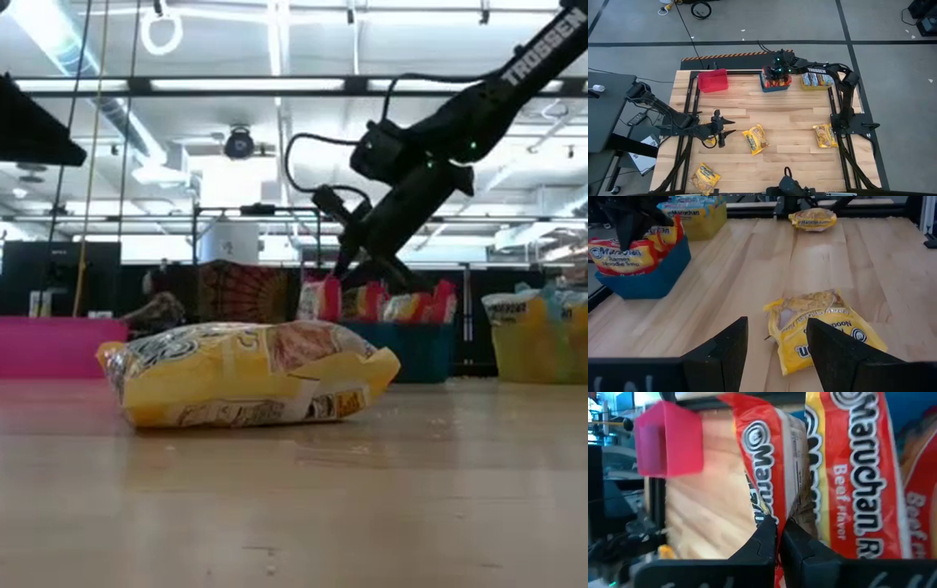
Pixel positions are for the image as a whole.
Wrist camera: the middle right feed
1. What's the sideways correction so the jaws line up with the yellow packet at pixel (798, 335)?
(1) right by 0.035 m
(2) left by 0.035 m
(1) right by 0.035 m
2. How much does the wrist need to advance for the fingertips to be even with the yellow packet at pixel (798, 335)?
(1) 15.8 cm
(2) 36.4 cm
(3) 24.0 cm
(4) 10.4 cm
(4) 10.4 cm
